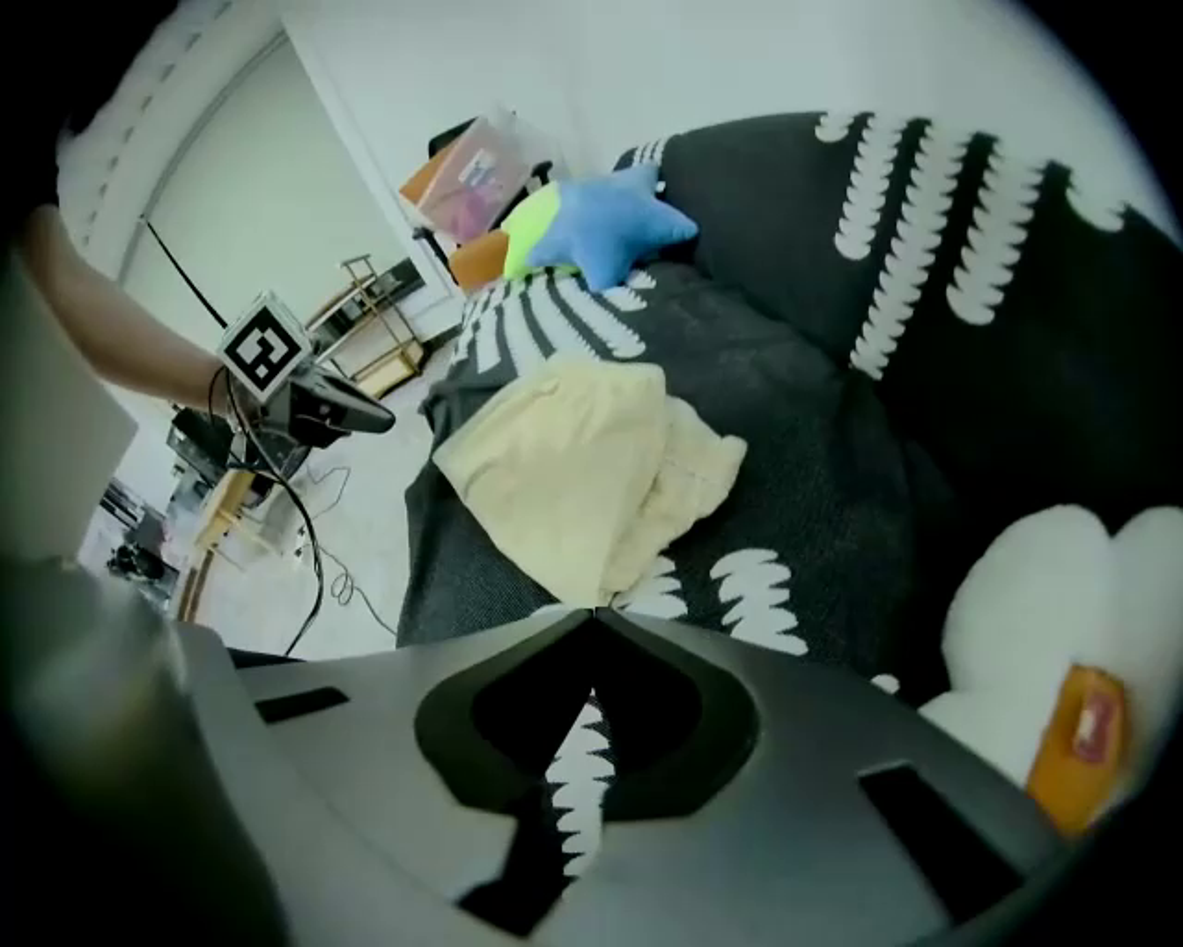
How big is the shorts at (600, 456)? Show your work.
Physical size ≈ 18.6 cm
Edges: (501, 551), (667, 393)
Size in the image = √((667 - 501)² + (551 - 393)²) = 229 px
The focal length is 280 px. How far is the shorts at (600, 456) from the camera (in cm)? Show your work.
Distance from the camera = focal length × physical size / size in the image = 280 × 18.6 / 229 = 22.7 cm
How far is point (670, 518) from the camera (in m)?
0.19
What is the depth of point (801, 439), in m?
0.21
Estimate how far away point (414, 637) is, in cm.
21.0
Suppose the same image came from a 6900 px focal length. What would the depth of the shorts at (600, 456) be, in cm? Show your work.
Distance from the camera = focal length × physical size / size in the image = 6900 × 18.6 / 229 = 560.4 cm
